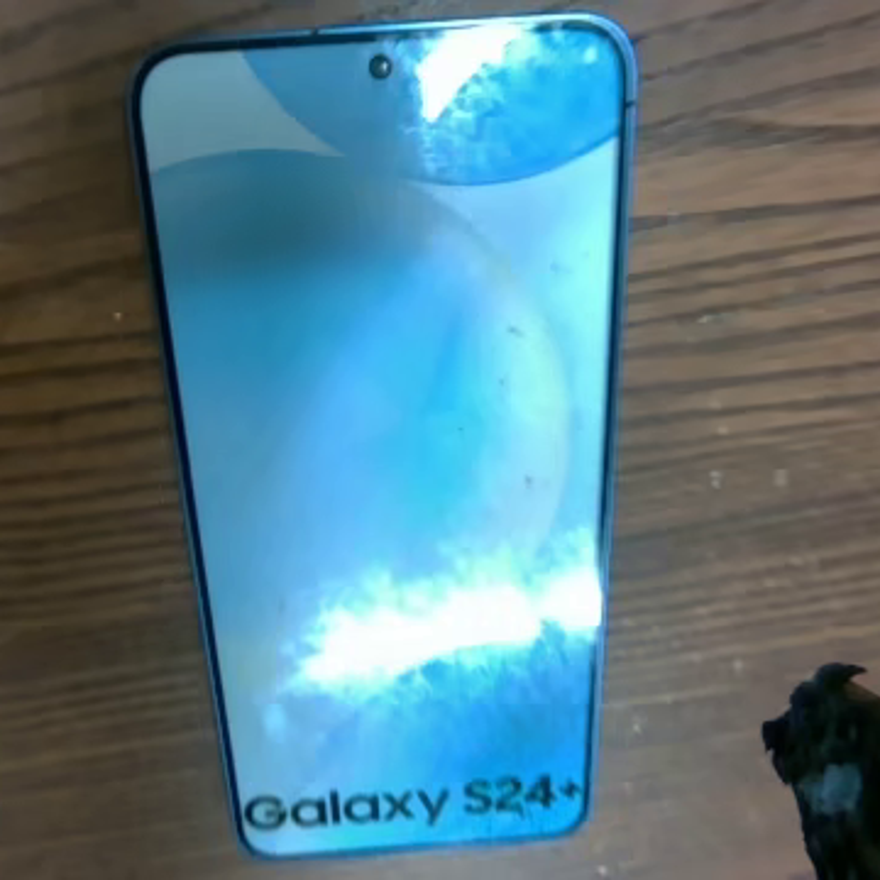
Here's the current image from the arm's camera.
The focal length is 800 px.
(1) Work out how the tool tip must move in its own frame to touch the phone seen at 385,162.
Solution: right: 0.5cm; up: 5.7cm; forward: 5.5cm
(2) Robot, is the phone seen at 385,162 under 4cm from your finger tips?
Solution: no
